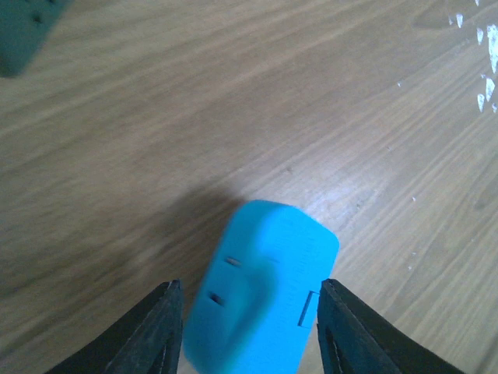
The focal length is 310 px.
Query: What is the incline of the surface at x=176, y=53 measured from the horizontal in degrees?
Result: 0
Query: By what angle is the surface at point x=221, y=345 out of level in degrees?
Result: 55
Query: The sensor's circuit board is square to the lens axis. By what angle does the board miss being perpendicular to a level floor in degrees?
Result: 61
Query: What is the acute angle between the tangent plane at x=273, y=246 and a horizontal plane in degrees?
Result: 10
